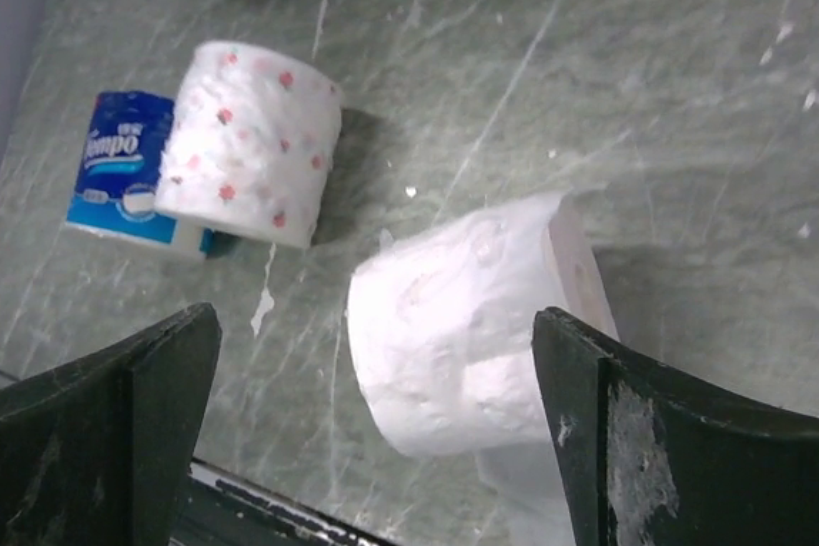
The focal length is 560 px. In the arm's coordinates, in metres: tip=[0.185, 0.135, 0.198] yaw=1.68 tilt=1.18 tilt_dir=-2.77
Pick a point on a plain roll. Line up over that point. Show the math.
Plain roll: at (480, 328)
Going straight down, the gripper lands at: (503, 330)
Gap right in the image ≈ -0.010 m
Gap up in the image ≈ 0.001 m
Image right, in the arm's axes = (cos(yaw), sin(yaw)) = (cos(1.68), sin(1.68)) = (-0.109, 0.994)
Image up, in the arm's axes = (-sin(yaw), cos(yaw)) = (-0.994, -0.109)
Move = gap right × image right + gap up × image up = -0.010 × (-0.109, 0.994) + 0.001 × (-0.994, -0.109) = (0.000, -0.010) m
New position = tip + move = (0.185, 0.135) + (0.000, -0.010) = (0.185, 0.125) m
Length of the move = √(0.000² + (-0.010)²) = 0.010 m
Lined up before the move (within 0.02 m)? 0.010 < 0.02, so yes
